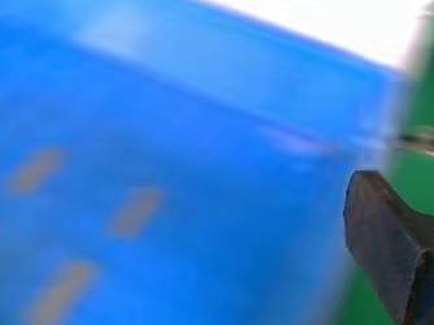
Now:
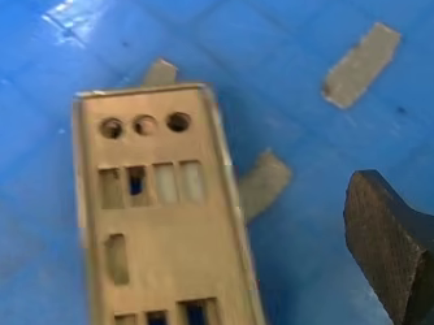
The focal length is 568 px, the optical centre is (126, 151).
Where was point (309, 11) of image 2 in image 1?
[15, 148]
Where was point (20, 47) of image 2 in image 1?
out of view
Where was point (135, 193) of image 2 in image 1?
out of view
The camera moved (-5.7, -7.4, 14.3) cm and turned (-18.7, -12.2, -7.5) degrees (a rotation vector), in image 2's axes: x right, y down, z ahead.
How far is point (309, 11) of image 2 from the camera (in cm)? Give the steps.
In image 1: (15, 148)
Lens distortion: small
With the camera's turn undone = (15, 148) rotated by (18.7, 12.2, 7.5) degrees = (149, -50)
Disparity in x = 149 − 309 = -160 px
Pixels from centre = 149 − 126 = 23 px
Depth = (focal length × move right − pixels from centre × move ahead) / disparity = (568 × (-5.7) − 23 × 14.3) / (-160) = (-3237.6 − 328.9) / (-160) = -3566.5 / (-160) = 22.3 cm
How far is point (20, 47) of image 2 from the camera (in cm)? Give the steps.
In image 1: out of view, so can't triangulate
Depth ≈ 21.8 cm
